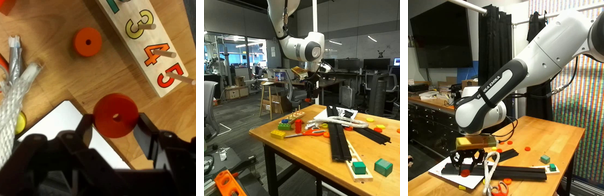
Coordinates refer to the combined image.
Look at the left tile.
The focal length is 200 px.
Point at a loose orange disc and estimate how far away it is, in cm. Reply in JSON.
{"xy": [88, 42], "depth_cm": 26.2}
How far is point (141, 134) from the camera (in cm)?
15.4
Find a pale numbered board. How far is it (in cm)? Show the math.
Pixel: (136, 46)
Endpoints: (127, 49), (163, 26)
Apparent size = sqrt((163 - 127)^2 + (49 - 26)^2) = 43 px
Physical size: about 5.7 cm
Distance = focal length * physical size / apparent size = 200 * 5.7 / 43 = 26.5 cm
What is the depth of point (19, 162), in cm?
9.9
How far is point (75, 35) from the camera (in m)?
0.254
